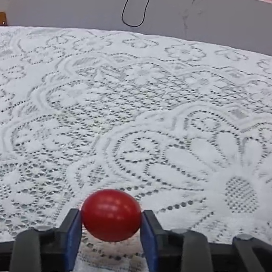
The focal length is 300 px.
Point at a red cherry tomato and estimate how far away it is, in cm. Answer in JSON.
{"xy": [111, 215], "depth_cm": 13.6}
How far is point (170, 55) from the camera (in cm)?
40.7
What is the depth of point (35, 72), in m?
0.374
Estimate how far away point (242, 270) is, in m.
0.074
